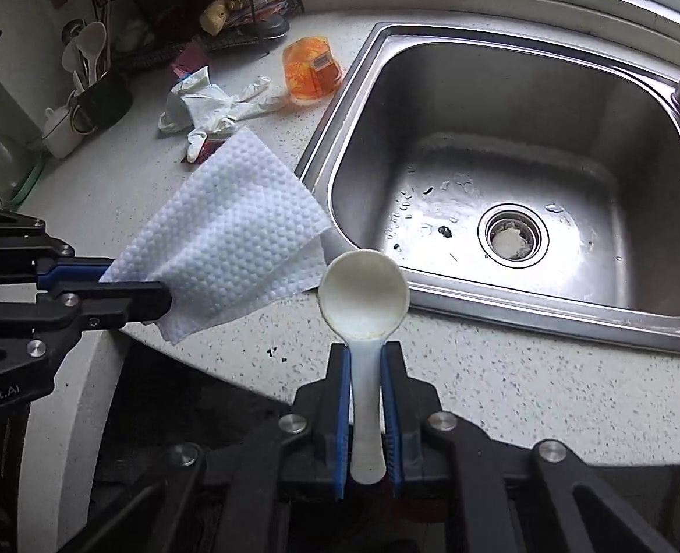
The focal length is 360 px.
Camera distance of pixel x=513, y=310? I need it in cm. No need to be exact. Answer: Approximately 22 centimeters.
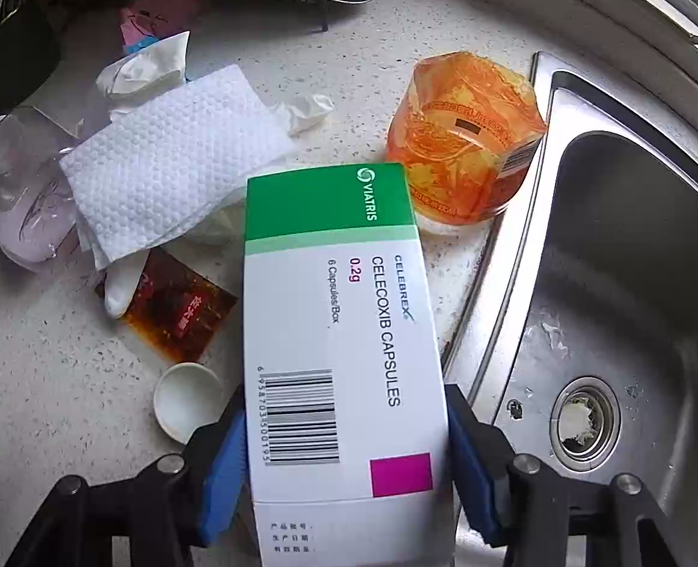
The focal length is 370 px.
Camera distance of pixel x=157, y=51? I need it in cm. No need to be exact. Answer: Approximately 14 centimeters.
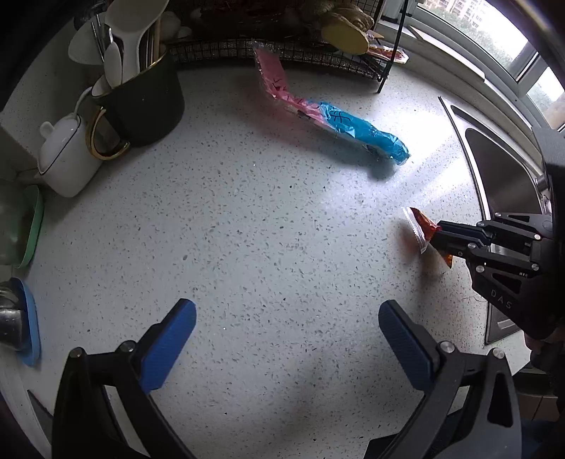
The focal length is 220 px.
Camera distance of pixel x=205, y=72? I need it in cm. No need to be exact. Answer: Approximately 22 centimeters.
